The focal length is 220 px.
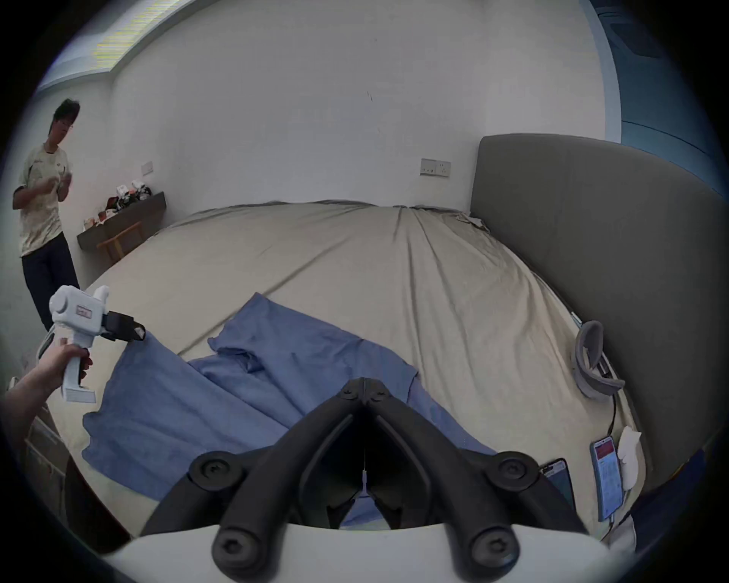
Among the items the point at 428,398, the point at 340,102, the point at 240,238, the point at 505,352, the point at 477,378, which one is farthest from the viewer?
the point at 340,102

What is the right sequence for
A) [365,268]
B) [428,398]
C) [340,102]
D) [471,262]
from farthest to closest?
1. [340,102]
2. [471,262]
3. [365,268]
4. [428,398]

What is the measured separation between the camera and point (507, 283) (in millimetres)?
535

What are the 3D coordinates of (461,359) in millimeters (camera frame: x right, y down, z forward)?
(165, 115, 335)

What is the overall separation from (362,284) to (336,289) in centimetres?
6.5

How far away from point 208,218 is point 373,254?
1112mm

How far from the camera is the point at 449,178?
3.666 feet

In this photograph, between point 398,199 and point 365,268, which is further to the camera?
point 398,199

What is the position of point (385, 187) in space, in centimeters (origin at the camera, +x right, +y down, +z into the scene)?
(12.2, -61.2, 116.9)

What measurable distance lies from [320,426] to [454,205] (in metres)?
1.416

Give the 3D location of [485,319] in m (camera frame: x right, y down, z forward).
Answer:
(0.261, 0.059, 0.418)

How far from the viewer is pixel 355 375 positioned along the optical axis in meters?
0.308

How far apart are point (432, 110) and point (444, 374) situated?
1.295 metres

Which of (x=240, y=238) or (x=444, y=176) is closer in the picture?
(x=240, y=238)

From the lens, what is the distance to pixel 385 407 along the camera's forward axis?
0.263 ft

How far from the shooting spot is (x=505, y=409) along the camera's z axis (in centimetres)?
25.1

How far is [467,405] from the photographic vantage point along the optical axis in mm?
265

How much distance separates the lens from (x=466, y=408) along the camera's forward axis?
261 mm

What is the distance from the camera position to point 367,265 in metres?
0.587

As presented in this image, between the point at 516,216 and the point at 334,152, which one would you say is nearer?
the point at 516,216

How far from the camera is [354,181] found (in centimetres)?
115.0

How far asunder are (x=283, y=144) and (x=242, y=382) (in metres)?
1.253

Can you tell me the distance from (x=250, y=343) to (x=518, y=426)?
0.460 m
